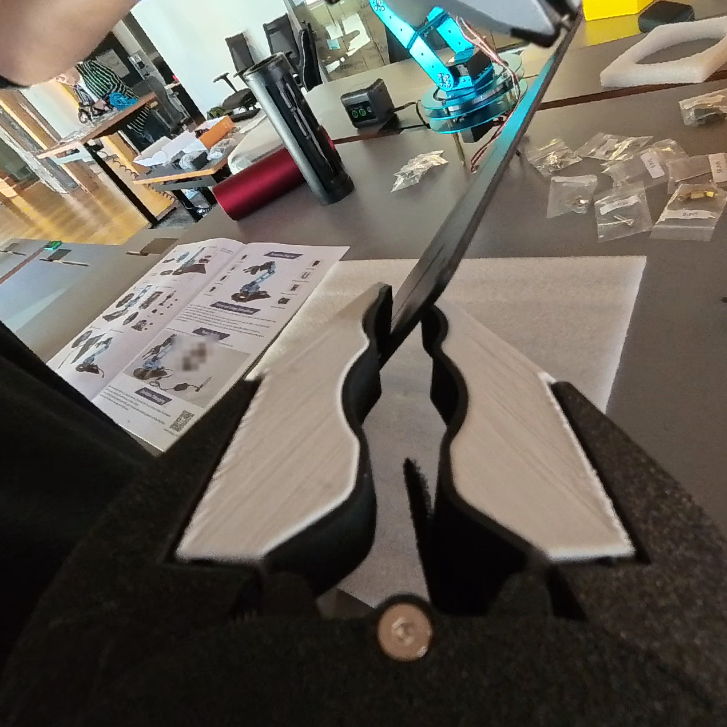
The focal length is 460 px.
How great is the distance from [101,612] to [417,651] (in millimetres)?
39

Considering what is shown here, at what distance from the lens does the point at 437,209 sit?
0.497 metres

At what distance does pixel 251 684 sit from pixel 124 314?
2.385 ft

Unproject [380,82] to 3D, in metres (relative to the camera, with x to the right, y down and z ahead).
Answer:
(0.035, -0.475, 0.744)

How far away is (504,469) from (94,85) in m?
5.643

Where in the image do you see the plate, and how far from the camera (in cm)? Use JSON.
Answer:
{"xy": [479, 193], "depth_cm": 12.2}

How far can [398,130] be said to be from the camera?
71.8 centimetres

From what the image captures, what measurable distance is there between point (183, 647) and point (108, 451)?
0.273m

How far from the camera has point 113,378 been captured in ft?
1.915

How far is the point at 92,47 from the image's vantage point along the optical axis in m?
0.320

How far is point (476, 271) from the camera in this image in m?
0.394

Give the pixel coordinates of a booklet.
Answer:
(199, 323)

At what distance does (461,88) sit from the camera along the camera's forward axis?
0.493m

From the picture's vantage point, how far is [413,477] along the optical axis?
28.4 cm

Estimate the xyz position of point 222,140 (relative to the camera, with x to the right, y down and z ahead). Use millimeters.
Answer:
(-886, -1468, 3021)

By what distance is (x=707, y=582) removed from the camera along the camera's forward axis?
5.7cm
